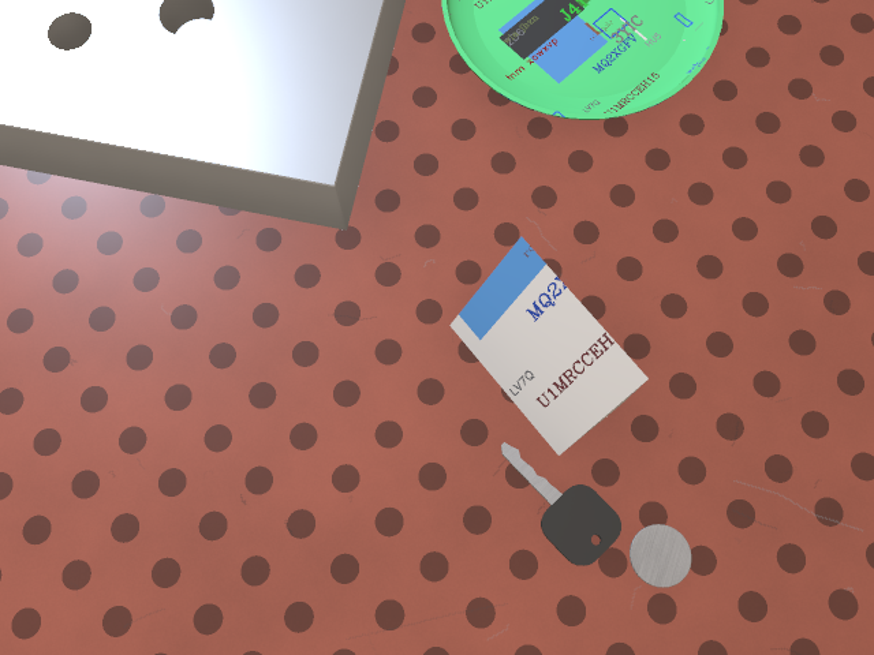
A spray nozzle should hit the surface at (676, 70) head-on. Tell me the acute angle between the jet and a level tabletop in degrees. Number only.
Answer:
69
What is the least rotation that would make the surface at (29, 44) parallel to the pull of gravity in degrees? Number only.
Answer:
90
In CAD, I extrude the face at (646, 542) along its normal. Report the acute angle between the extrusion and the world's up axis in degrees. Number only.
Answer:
0
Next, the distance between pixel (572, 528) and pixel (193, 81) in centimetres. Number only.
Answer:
23.3
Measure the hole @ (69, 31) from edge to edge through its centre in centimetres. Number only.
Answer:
1.8
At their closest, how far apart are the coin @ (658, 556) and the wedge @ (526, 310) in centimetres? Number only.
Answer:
4.2
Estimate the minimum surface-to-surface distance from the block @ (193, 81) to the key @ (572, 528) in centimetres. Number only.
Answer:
11.4
